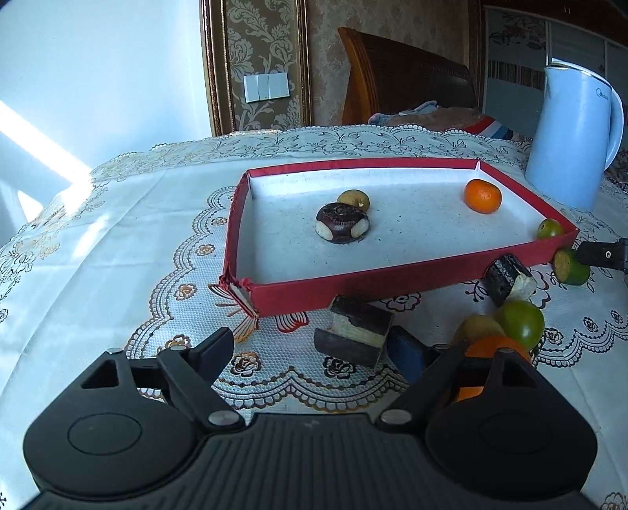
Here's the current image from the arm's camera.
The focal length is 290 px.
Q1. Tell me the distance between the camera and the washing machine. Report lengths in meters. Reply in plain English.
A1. The camera can't see the washing machine from here.

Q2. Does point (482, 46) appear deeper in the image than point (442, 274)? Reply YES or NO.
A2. YES.

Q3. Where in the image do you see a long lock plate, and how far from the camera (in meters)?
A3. I don't see the long lock plate anywhere in the frame.

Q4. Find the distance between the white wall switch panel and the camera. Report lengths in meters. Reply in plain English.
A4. 0.835 m.

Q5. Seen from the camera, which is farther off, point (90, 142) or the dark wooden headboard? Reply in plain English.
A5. The dark wooden headboard, by depth.

